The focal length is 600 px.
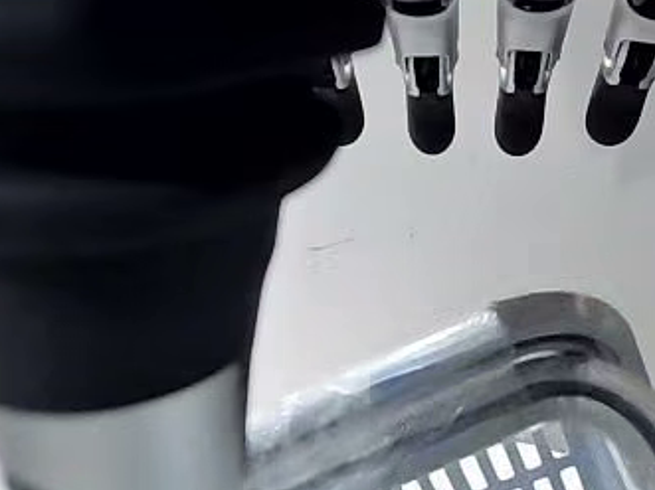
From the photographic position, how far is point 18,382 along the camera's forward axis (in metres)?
0.068

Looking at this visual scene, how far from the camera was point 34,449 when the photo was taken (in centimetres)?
7.0

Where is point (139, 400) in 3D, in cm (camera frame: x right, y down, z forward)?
(-2.0, 1.7, 6.9)

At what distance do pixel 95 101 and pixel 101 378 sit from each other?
2.8 cm

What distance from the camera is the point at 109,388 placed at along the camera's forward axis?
67 mm

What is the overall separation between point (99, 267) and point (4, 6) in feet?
0.079

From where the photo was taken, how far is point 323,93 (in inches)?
2.80

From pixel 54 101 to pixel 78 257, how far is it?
0.047ft

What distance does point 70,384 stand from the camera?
2.61 inches

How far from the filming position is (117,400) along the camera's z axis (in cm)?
6.8

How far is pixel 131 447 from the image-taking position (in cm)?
7.1

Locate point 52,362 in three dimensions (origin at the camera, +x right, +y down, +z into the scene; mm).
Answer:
(-27, 12, 66)

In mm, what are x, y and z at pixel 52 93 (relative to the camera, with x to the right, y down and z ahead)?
(-24, -13, 57)

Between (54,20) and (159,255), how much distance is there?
0.074 feet

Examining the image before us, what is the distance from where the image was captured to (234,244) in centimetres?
6.4

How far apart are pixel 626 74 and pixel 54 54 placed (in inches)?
5.11

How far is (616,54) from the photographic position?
13.5cm
